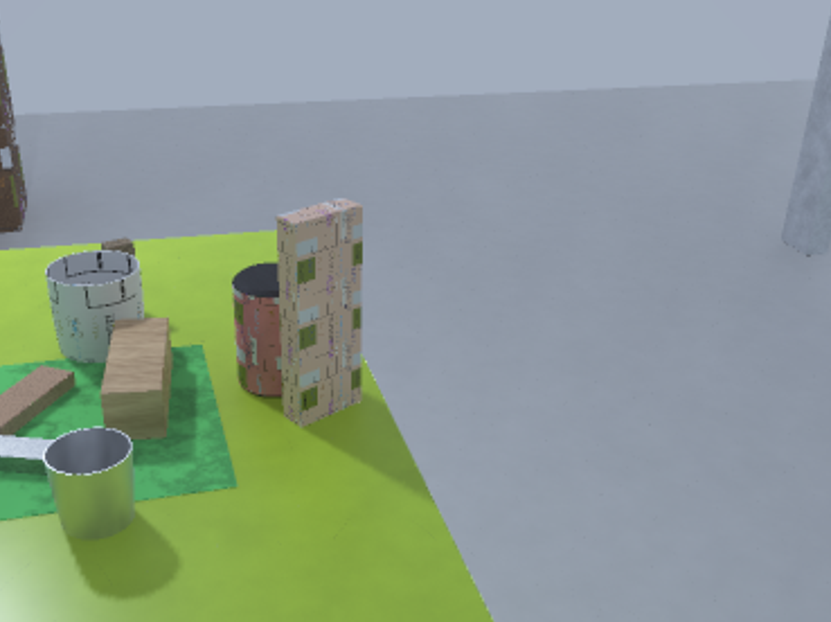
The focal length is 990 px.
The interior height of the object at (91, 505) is 5.4 cm.
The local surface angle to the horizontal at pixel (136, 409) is 90°.
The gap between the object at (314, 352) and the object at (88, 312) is 19.6 cm.
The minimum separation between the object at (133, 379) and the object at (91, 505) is 7.6 cm.
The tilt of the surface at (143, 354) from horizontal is 0°.
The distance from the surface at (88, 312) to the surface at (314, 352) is 24.6 cm.
